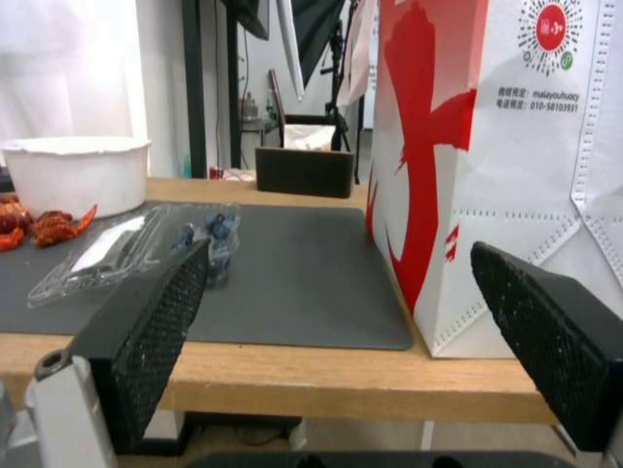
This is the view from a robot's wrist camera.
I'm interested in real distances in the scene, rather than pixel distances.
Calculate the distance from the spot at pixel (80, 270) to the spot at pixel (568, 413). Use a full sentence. The Euclidean distance from the spot at pixel (80, 270) to the spot at pixel (568, 413) measures 39.2 cm.
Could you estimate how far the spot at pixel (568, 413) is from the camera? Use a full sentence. The range from the camera to the spot at pixel (568, 413) is 7.8 cm.
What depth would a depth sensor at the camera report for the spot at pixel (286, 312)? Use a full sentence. The estimated depth of the spot at pixel (286, 312) from the camera is 30.7 cm.
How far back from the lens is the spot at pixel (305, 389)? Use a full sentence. In this image, the depth of the spot at pixel (305, 389) is roughly 22.4 cm.
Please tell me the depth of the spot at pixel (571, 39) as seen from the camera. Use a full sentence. From the viewpoint of this photo, the spot at pixel (571, 39) is 18.4 cm away.
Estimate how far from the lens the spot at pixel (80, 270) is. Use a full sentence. As far as I can tell, the spot at pixel (80, 270) is 32.4 cm from the camera.
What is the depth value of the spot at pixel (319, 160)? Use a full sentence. The depth of the spot at pixel (319, 160) is 70.3 cm.
